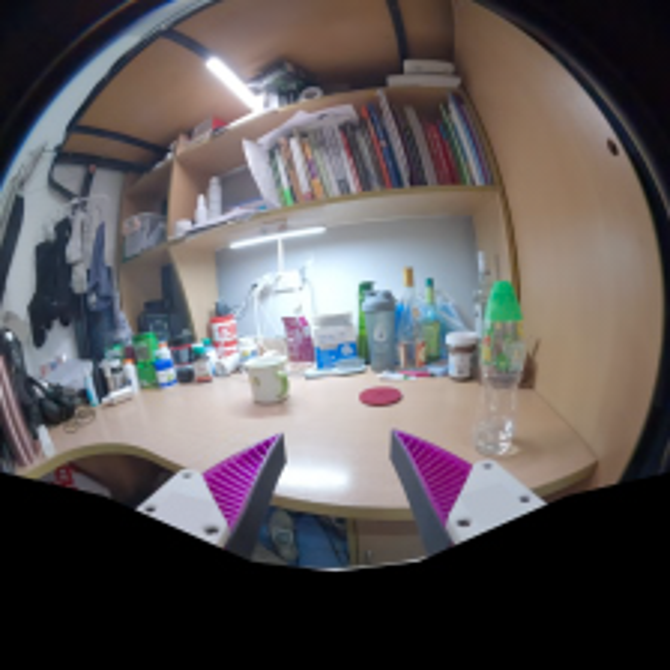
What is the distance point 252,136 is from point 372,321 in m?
0.72

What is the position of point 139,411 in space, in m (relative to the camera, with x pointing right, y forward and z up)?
(-0.498, 0.501, -0.197)

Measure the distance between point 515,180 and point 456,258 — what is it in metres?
0.48

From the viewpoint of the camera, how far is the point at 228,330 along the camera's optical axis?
89.8cm

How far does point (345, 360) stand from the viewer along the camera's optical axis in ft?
2.50

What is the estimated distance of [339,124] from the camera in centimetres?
55.5

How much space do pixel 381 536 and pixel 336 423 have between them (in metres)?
0.30

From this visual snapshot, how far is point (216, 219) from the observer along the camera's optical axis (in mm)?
543

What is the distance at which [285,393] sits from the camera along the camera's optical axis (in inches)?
21.61

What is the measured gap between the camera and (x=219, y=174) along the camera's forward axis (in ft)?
2.86

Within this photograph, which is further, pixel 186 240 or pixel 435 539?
pixel 186 240

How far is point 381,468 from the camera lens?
12.16 inches

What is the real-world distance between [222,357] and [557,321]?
3.060ft

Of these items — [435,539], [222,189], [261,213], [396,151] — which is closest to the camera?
[435,539]

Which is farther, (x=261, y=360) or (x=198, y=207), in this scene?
(x=198, y=207)

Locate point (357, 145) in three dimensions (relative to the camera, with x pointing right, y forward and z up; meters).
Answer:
(0.060, 0.564, 0.504)

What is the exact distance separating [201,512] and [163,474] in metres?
1.18

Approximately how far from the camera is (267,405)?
21.53 inches

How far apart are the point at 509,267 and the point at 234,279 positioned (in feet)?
3.37

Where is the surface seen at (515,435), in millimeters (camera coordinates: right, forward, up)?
(280, 309, -157)

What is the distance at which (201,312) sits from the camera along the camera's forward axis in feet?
2.89

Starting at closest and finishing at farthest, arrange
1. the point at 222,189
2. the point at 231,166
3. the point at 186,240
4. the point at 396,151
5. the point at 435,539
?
the point at 435,539 → the point at 396,151 → the point at 186,240 → the point at 231,166 → the point at 222,189

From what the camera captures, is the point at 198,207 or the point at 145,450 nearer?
the point at 145,450
